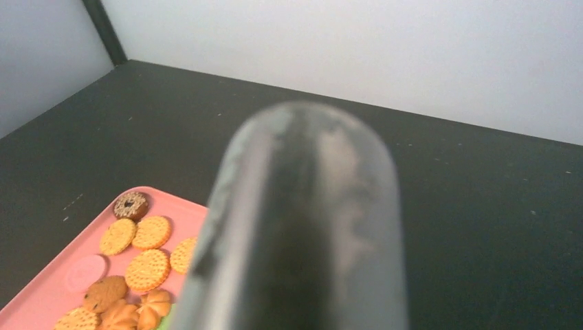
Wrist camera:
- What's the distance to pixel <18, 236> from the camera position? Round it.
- 39 cm
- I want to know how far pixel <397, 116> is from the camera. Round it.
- 53 cm
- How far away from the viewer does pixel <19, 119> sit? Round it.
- 62 cm
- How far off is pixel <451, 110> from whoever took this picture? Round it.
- 51 cm
